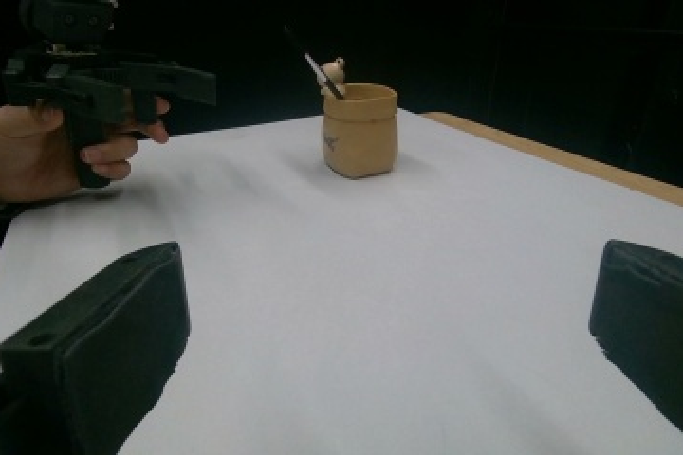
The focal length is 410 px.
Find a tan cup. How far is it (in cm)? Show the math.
Position in the image: (361, 135)
Edges: (323, 130), (395, 130)
Size in pixels = 395 − 323 = 72 px
True size ≈ 7.1 cm
Distance = focal length × true size / size in pixels = 410 × 7.1 / 72 = 40.4 cm
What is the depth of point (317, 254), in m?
0.29
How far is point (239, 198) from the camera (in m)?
0.38
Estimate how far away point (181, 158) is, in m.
0.46
